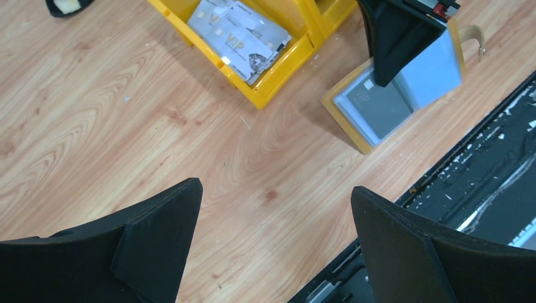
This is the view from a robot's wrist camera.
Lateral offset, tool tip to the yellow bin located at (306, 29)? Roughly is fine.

Best guess: 4 cm right.

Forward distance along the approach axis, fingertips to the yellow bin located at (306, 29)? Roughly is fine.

Around 24 cm to go.

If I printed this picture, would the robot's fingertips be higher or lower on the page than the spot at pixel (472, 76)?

The robot's fingertips are lower in the picture.

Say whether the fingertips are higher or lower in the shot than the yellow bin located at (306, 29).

In the shot, the fingertips appear lower than the yellow bin located at (306, 29).

